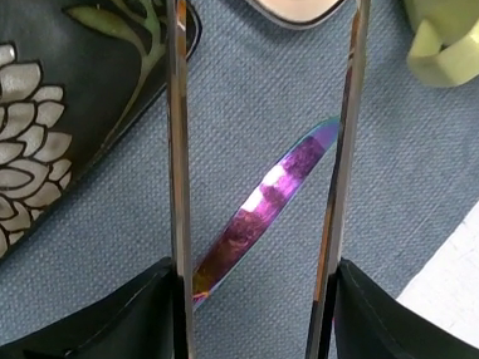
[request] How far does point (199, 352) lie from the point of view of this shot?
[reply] From the lens, point (199, 352) is about 26.1 centimetres away.
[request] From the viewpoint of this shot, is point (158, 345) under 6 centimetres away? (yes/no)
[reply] no
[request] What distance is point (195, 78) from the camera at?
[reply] Point (195, 78) sits 25.1 centimetres from the camera.
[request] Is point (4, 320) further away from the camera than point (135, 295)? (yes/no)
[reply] yes
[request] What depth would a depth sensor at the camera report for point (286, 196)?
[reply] The estimated depth of point (286, 196) from the camera is 26.3 centimetres.
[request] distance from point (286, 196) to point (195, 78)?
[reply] The distance separating point (286, 196) and point (195, 78) is roughly 7.6 centimetres.
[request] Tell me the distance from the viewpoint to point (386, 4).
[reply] The scene depth at point (386, 4) is 26.2 centimetres.
